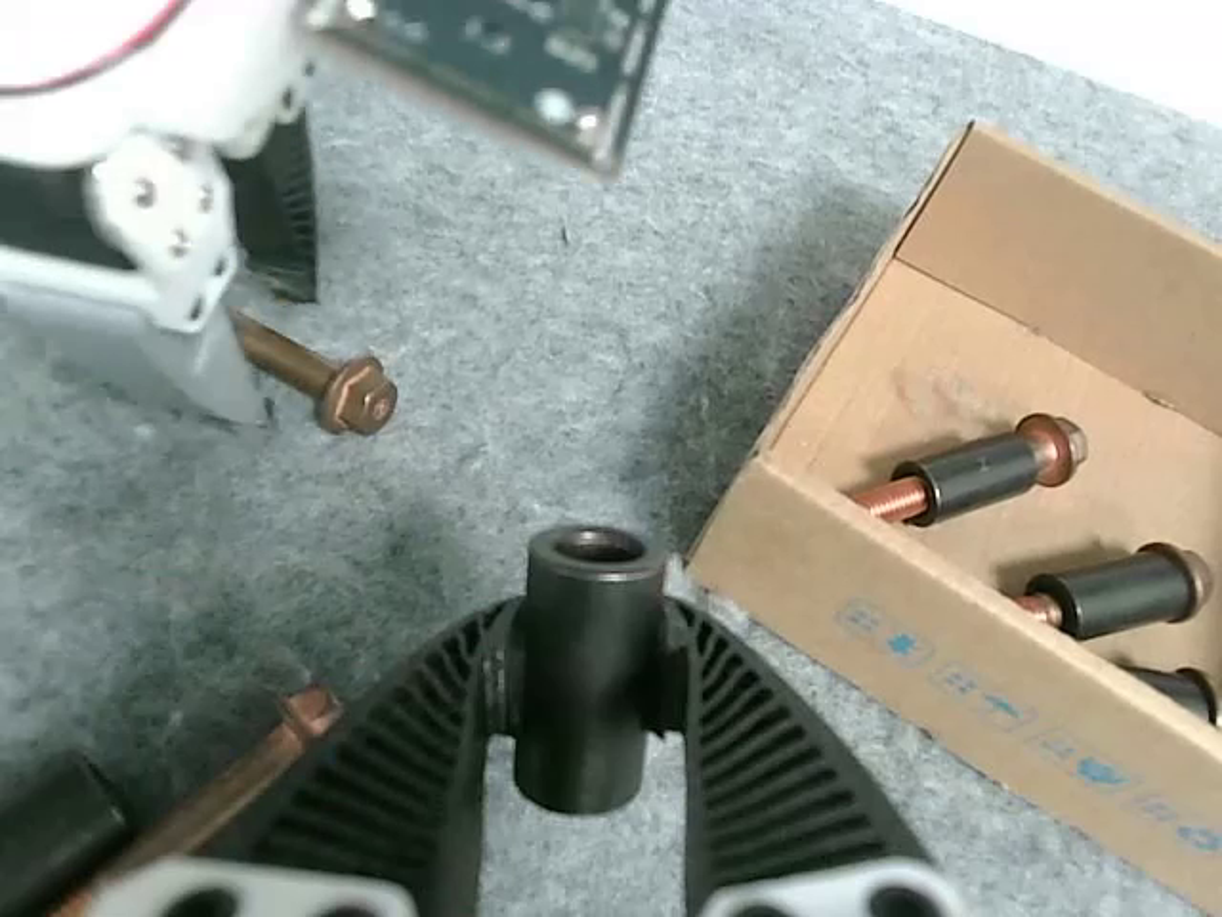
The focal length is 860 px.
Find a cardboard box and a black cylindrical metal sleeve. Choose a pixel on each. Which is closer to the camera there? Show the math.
Cardboard box: at (1024, 295), depth ≈ 26.9 cm
Black cylindrical metal sleeve: at (995, 469), depth ≈ 21.9 cm
Compare the depths: 21.9 < 26.9
Closer: black cylindrical metal sleeve
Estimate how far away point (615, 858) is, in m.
0.165
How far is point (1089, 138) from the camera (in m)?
0.348
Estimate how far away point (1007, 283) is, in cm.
26.9
